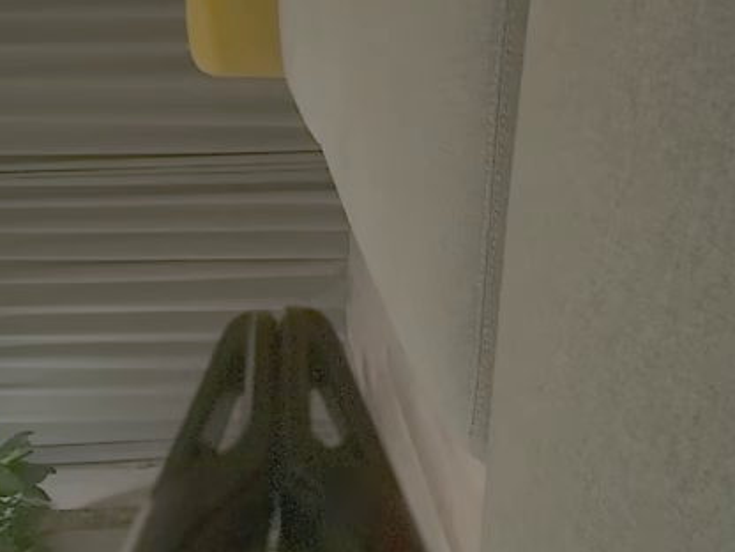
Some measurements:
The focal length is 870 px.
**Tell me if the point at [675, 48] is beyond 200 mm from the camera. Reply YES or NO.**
YES

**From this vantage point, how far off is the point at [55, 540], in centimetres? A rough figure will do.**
It's about 365 cm away.

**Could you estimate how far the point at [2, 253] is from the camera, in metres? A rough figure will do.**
Its depth is about 3.80 m.

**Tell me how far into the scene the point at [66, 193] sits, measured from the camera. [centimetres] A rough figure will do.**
It's 374 cm away.

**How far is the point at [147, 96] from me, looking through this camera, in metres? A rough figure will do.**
3.64 m, roughly.

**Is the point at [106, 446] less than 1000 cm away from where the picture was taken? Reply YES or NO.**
YES

